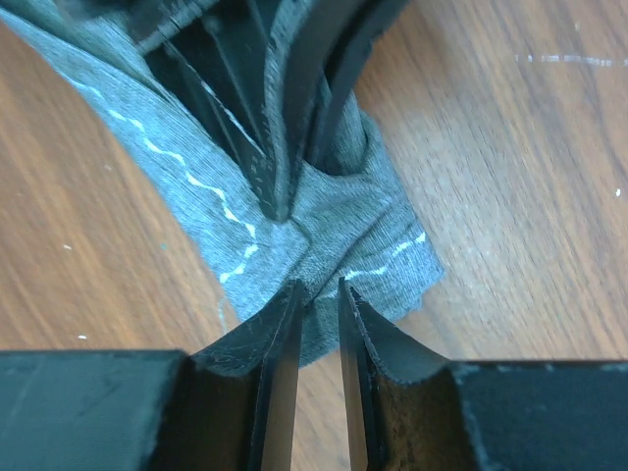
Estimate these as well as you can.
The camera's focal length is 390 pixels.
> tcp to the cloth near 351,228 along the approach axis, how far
0.8 inches
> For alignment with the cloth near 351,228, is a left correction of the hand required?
nope
